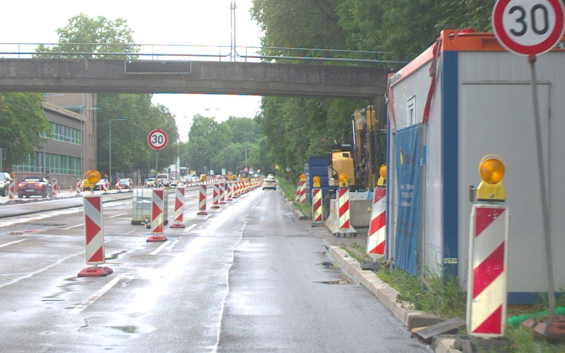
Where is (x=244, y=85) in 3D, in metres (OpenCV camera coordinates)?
(-1.43, -3.39, 52.10)

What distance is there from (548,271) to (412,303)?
1.43m

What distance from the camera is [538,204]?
14285 mm

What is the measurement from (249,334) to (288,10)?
5283cm

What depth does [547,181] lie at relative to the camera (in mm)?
14286

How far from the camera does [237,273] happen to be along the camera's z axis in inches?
860

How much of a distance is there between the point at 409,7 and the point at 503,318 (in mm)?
23663

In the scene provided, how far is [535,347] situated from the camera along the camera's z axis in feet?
35.1

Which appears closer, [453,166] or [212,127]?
[453,166]

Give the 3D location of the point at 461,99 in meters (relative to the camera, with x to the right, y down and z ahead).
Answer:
(1.83, -0.78, 14.22)

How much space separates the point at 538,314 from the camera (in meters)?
14.3

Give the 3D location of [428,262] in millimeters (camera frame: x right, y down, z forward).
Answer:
(1700, 1002, 16215)

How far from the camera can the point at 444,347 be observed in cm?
1194

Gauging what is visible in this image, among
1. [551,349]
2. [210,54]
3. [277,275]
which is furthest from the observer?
[210,54]

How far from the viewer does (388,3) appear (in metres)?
36.6

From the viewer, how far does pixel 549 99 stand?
14.3m

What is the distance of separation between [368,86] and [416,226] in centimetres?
3482

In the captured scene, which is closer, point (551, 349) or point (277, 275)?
point (551, 349)

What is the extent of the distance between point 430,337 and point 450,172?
2.22 m

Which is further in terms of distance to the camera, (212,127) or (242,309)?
(212,127)

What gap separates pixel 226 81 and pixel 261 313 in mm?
36817

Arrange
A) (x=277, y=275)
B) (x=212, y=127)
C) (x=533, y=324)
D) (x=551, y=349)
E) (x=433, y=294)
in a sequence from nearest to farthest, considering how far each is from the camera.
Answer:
(x=551, y=349)
(x=533, y=324)
(x=433, y=294)
(x=277, y=275)
(x=212, y=127)

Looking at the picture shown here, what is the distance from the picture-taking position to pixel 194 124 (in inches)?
1622
